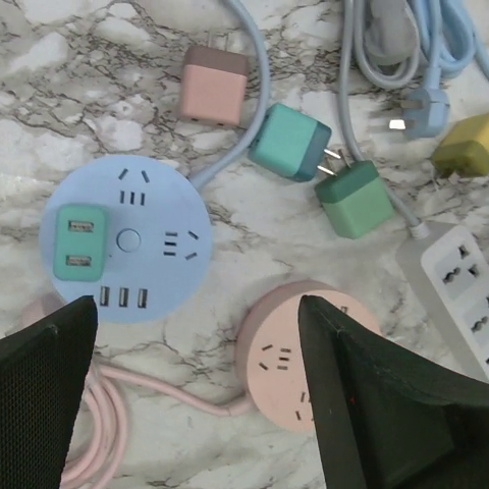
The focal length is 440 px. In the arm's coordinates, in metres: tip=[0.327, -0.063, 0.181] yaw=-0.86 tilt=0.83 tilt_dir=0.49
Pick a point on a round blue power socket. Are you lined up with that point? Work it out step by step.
Round blue power socket: pixel (159, 226)
Spot straight below the gripper: (153, 264)
Error right in the picture ≈ 0.004 m
Error up in the picture ≈ 0.024 m
Picture right, in the arm's axes = (cos(yaw), sin(yaw)) = (cos(-0.86), sin(-0.86)) = (0.652, -0.758)
Picture up, in the arm's axes = (-sin(yaw), cos(yaw)) = (0.758, 0.652)
Move = error right * picture right + error up * picture up = 0.004 * (0.652, -0.758) + 0.024 * (0.758, 0.652) = (0.021, 0.013) m
New position = tip + move = (0.327, -0.063) + (0.021, 0.013) = (0.348, -0.050) m
Length of the move = sqrt(0.021^2 + 0.013^2) = 0.025 m
Lined up (within 0.02 m)? 0.025 >= 0.02, so no
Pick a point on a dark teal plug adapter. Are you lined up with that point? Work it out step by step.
Dark teal plug adapter: pixel (80, 219)
Spot straight below the gripper: (153, 264)
Error right in the picture ≈ -0.043 m
Error up in the picture ≈ 0.029 m
Picture right, in the arm's axes = (cos(yaw), sin(yaw)) = (cos(-0.86), sin(-0.86)) = (0.652, -0.758)
Picture up, in the arm's axes = (-sin(yaw), cos(yaw)) = (0.758, 0.652)
Move = error right * picture right + error up * picture up = -0.043 * (0.652, -0.758) + 0.029 * (0.758, 0.652) = (-0.006, 0.052) m
New position = tip + move = (0.327, -0.063) + (-0.006, 0.052) = (0.321, -0.011) m
Length of the move = sqrt((-0.006)^2 + 0.052^2) = 0.052 m
Lined up (within 0.02 m)? 0.052 >= 0.02, so no
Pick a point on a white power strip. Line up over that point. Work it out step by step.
White power strip: pixel (441, 260)
Spot straight below the gripper: (153, 264)
Error right in the picture ≈ 0.216 m
Error up in the picture ≈ -0.001 m
Picture right, in the arm's axes = (cos(yaw), sin(yaw)) = (cos(-0.86), sin(-0.86)) = (0.652, -0.758)
Picture up, in the arm's axes = (-sin(yaw), cos(yaw)) = (0.758, 0.652)
Move = error right * picture right + error up * picture up = 0.216 * (0.652, -0.758) + (-0.001) * (0.758, 0.652) = (0.140, -0.164) m
New position = tip + move = (0.327, -0.063) + (0.140, -0.164) = (0.467, -0.227) m
Length of the move = sqrt(0.140^2 + (-0.164)^2) = 0.216 m
Lined up already (within 0.02 m)? 0.216 >= 0.02, so no
